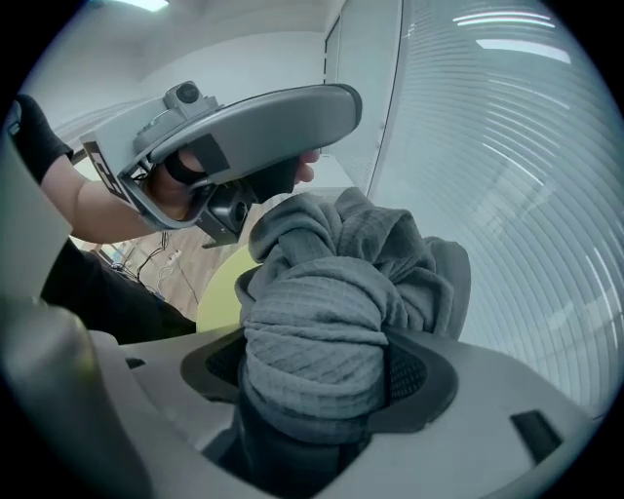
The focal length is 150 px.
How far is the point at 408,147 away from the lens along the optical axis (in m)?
0.441

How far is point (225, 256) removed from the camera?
147.1cm

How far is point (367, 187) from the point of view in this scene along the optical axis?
2.587 ft

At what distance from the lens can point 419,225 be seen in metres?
0.454

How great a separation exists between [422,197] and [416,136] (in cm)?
22.4

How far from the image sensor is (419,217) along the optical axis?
0.450 m

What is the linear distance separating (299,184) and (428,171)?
0.738 metres

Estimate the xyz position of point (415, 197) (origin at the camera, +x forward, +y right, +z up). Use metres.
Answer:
(0.456, 0.373, 0.189)

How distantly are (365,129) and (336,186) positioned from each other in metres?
0.403

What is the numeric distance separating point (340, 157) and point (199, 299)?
1865 mm

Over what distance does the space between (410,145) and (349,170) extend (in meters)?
0.659

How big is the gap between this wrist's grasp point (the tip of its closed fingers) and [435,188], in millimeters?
526

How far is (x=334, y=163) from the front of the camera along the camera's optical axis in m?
1.228

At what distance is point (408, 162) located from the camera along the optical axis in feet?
1.509

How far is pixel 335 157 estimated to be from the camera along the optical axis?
1.345 meters

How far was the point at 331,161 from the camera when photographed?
125.8 centimetres

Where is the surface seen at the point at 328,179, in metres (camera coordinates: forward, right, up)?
(0.993, 0.107, 0.498)

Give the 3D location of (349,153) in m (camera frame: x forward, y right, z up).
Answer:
(0.997, 0.279, 0.736)
